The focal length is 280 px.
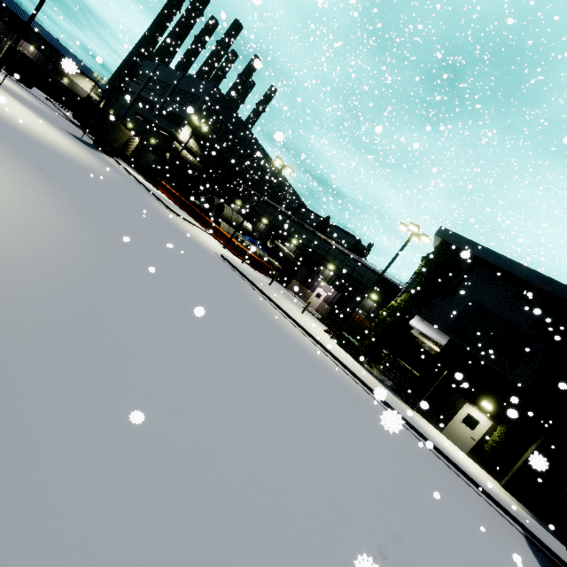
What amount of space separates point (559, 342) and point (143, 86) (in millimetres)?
57502

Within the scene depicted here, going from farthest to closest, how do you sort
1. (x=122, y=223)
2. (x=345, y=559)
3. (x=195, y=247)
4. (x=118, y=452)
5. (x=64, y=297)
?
(x=195, y=247) → (x=122, y=223) → (x=64, y=297) → (x=345, y=559) → (x=118, y=452)

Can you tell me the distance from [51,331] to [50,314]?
45cm

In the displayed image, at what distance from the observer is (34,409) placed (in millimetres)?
2916

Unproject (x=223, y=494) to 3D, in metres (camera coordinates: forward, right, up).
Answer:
(3.52, -0.74, -2.62)

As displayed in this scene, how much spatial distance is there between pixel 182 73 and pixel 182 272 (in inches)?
1650

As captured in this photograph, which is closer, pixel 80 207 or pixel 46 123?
pixel 80 207

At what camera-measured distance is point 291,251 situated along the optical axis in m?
35.5

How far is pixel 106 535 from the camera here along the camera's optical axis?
240 centimetres

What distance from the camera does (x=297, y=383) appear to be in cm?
880

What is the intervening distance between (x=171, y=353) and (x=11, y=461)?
3102mm

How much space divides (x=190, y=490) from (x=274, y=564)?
4.08 feet

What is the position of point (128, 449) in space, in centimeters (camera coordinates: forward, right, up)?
(321, -176, -188)

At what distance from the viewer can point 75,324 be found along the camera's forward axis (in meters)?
4.44

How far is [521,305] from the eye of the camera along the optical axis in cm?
1677

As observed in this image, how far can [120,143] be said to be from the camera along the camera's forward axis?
3334cm

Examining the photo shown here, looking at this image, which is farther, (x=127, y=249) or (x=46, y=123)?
(x=46, y=123)

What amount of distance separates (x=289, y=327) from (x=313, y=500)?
37.0 feet

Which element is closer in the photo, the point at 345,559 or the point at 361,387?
the point at 345,559

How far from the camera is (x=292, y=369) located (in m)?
9.64

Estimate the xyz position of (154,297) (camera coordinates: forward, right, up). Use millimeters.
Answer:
(7312, -3325, -354)

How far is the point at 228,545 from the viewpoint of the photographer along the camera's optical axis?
9.89ft

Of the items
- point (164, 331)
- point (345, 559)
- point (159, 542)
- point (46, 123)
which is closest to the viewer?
point (159, 542)
